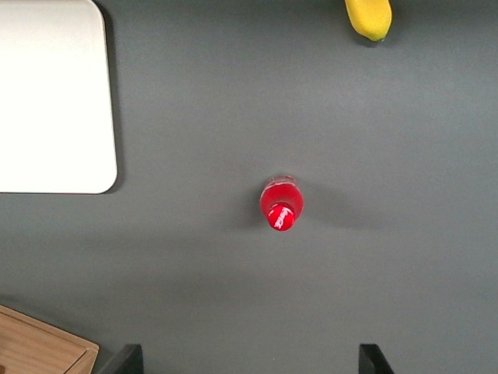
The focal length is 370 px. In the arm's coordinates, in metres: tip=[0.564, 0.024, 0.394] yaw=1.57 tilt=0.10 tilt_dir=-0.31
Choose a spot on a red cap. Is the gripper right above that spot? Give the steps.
Red cap: at (282, 213)
Spot straight below the gripper: (272, 201)
Error right in the picture ≈ 0.015 m
Error up in the picture ≈ 0.014 m, after correcting for the viewing angle (in raw pixels, the point is below the landing spot)
Picture right, in the arm's axes = (cos(yaw), sin(yaw)) = (cos(1.57), sin(1.57)) = (0.001, 1.000)
Picture up, in the arm's axes = (-sin(yaw), cos(yaw)) = (-1.000, 0.001)
Move = error right × picture right + error up × picture up = 0.015 × (0.001, 1.000) + 0.014 × (-1.000, 0.001) = (-0.014, 0.015) m
Target = tip + move = (0.564, 0.024) + (-0.014, 0.015) = (0.550, 0.039) m
Length of the move = √((-0.014)² + 0.015²) = 0.021 m
Lined up (within 0.02 m)? 0.021 ≥ 0.02, so no
